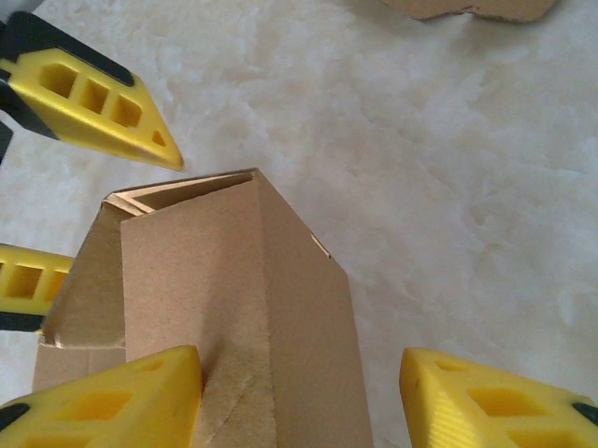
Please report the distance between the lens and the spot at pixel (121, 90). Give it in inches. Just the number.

5.4

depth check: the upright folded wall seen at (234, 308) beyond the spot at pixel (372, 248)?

No

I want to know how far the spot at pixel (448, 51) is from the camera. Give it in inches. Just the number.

10.6

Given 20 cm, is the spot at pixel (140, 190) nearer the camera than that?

Yes

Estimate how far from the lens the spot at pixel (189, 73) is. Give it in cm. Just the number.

34.3

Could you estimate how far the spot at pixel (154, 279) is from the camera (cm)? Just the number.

10.7

